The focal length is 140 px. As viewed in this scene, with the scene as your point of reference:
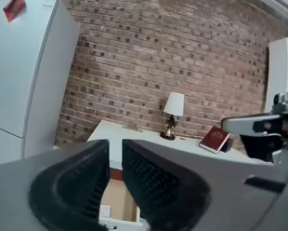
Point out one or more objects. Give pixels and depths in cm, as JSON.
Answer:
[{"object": "drawer", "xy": [117, 197], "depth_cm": 78.4}]

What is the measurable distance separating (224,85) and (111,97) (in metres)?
1.126

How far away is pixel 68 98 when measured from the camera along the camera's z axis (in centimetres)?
116.0

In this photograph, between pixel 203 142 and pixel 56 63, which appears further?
pixel 203 142

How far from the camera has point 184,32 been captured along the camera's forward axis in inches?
46.74

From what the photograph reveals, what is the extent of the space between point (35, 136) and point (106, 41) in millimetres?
964

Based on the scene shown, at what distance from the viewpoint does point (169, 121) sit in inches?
48.76

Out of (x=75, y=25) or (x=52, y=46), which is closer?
(x=52, y=46)

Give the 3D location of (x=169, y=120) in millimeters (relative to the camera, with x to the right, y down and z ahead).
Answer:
(215, 46, 1238)

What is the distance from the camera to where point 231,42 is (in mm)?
1288

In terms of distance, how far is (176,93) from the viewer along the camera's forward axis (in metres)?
1.148

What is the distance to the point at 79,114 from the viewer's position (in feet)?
3.964

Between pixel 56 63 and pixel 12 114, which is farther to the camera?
pixel 56 63

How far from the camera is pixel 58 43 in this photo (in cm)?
69.5

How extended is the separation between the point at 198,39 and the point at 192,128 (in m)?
0.851

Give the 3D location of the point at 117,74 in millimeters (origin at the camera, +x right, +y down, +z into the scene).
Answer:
(-228, -350, 1181)

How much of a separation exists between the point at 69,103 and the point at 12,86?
0.645 meters

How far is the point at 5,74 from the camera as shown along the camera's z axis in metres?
0.503
